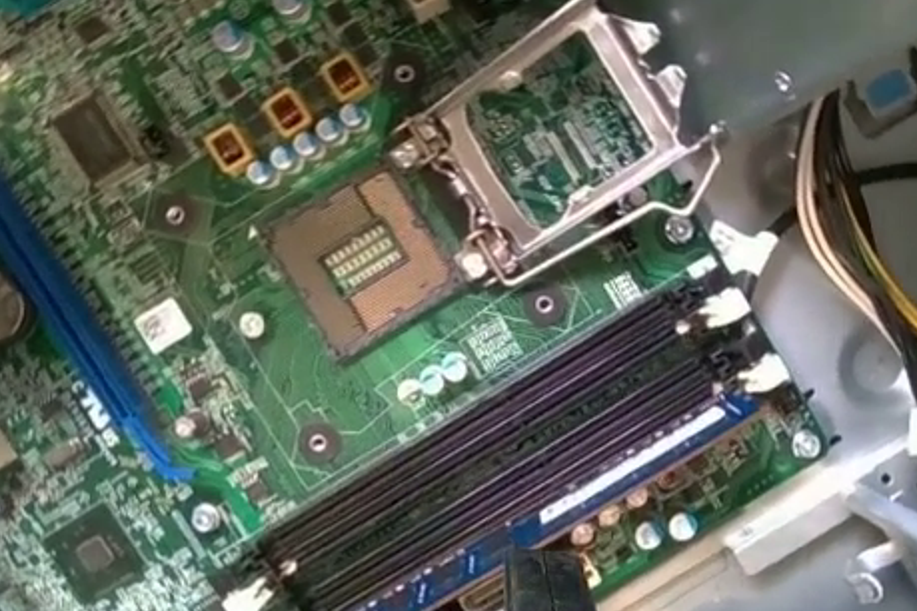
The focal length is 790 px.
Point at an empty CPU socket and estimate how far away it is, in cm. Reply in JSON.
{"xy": [372, 262], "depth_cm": 22.1}
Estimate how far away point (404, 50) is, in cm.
21.8
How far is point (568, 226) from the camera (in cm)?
20.5
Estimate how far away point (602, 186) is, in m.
0.204
